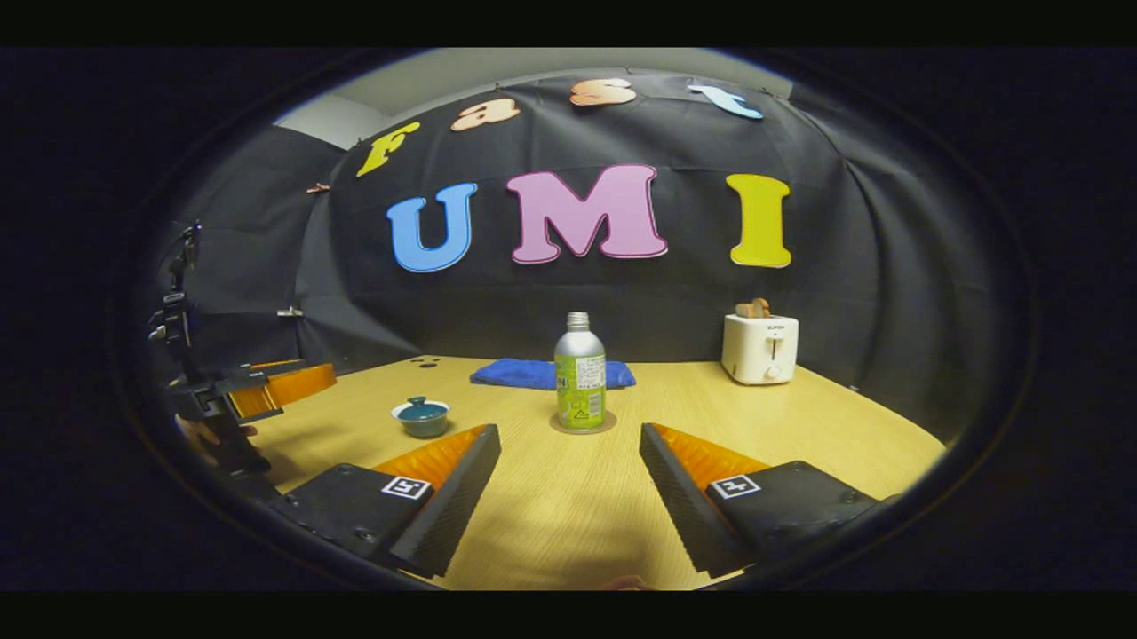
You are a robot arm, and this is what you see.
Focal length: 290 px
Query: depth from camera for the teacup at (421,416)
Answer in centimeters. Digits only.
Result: 32.7
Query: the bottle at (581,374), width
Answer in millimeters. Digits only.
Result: 61
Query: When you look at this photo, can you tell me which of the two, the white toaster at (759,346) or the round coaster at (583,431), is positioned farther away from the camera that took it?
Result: white toaster
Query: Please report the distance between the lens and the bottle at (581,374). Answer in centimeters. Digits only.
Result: 33.9
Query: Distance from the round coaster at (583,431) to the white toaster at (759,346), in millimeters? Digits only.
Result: 355
